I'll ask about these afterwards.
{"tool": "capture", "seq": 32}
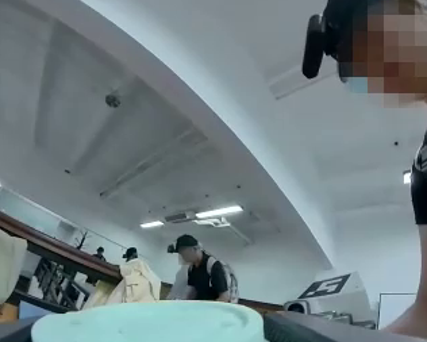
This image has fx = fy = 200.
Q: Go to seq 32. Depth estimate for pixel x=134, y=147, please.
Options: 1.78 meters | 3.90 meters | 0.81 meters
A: 3.90 meters
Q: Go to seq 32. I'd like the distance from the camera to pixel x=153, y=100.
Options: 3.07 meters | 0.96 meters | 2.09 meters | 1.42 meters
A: 3.07 meters
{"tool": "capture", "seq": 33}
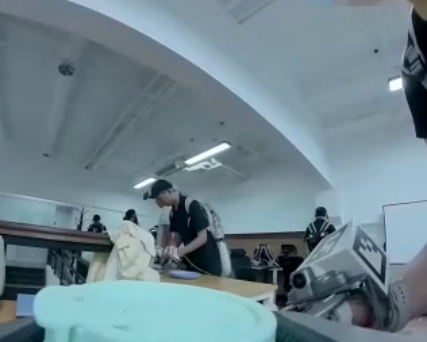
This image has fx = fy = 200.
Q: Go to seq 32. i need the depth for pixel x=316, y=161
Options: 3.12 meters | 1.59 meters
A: 3.12 meters
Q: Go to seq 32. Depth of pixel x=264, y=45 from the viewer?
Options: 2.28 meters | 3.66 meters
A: 2.28 meters
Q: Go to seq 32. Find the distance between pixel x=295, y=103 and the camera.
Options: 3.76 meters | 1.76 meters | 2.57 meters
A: 2.57 meters
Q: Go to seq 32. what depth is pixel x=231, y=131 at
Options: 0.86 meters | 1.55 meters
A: 1.55 meters
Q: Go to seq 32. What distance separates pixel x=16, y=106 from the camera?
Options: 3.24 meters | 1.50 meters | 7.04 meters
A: 3.24 meters
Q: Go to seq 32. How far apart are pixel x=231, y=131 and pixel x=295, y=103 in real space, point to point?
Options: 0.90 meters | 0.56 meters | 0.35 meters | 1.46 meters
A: 1.46 meters
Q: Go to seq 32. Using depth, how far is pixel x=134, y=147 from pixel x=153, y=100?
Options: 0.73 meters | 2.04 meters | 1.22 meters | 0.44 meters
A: 1.22 meters
